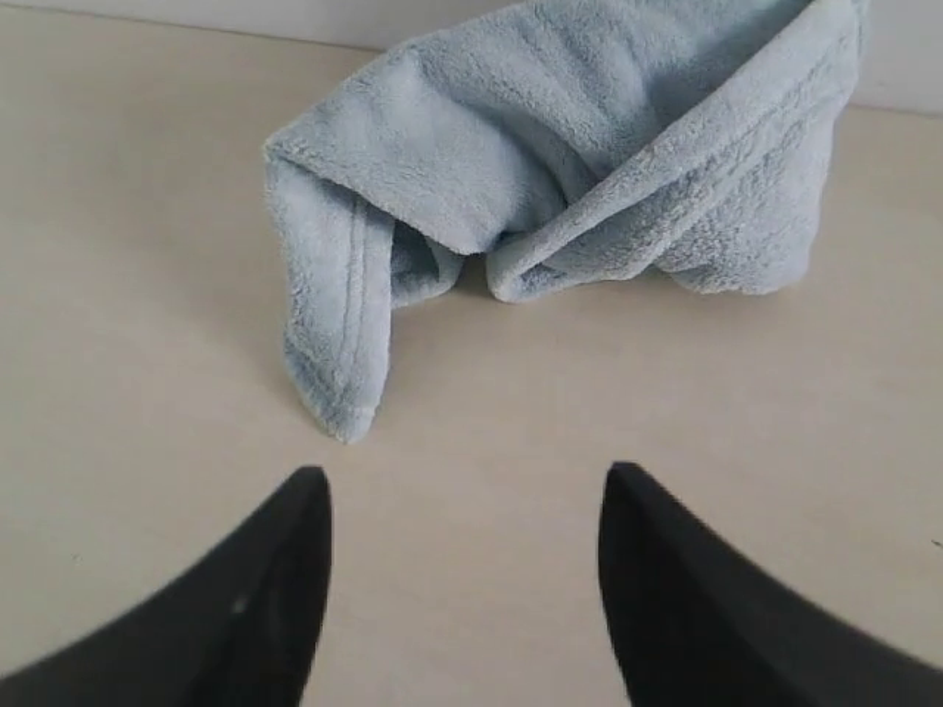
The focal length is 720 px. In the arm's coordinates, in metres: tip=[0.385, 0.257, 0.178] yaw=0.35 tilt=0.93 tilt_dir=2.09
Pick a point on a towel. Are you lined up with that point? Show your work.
Towel: pixel (590, 164)
Spot straight below the gripper: (563, 664)
Gap right in the picture ≈ 0.028 m
Gap up in the picture ≈ 0.189 m
Picture right, in the arm's axes = (cos(yaw), sin(yaw)) = (cos(0.35), sin(0.35)) = (0.939, 0.343)
Picture up, in the arm's axes = (-sin(yaw), cos(yaw)) = (-0.343, 0.939)
Move = gap right × picture right + gap up × picture up = 0.028 × (0.939, 0.343) + 0.189 × (-0.343, 0.939) = (-0.039, 0.187) m
Target = tip + move = (0.385, 0.257) + (-0.039, 0.187) = (0.346, 0.444) m
Distance to move = √((-0.039)² + 0.187²) = 0.191 m
Lined up (within 0.02 m)? 0.191 ≥ 0.02, so no
